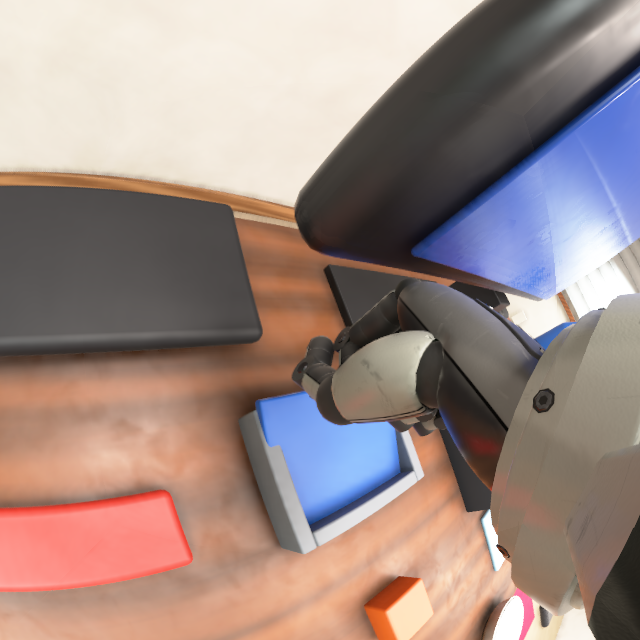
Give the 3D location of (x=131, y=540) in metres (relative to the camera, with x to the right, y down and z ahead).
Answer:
(-0.102, 0.120, 0.110)

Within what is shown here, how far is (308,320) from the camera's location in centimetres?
28.8

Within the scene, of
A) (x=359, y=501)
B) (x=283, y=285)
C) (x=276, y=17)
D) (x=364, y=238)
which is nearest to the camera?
(x=364, y=238)

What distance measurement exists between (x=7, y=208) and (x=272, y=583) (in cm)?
32.3

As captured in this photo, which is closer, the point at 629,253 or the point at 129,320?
the point at 129,320

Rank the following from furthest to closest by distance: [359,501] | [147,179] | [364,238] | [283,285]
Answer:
[147,179]
[283,285]
[359,501]
[364,238]

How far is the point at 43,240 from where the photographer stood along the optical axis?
136 mm

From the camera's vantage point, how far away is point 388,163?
0.08 m

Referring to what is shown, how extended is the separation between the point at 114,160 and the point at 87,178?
0.448 ft

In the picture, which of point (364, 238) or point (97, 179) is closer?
point (364, 238)

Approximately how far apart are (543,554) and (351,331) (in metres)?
0.11

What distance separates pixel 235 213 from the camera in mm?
1398

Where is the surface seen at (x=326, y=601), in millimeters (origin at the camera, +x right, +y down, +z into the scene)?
(5, 211, 157)

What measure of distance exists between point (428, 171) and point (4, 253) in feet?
0.78

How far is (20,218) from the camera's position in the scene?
127mm

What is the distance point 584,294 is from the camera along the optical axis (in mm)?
2142

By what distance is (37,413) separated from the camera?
0.383 ft

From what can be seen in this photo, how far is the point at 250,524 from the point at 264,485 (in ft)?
0.10

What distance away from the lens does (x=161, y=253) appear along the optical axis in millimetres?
193

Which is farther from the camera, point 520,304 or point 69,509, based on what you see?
point 520,304

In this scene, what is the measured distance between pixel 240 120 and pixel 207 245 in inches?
41.76

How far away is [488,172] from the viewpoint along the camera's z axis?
8.6 cm

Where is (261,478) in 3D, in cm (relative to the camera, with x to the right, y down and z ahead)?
(-3.8, 10.4, 17.7)
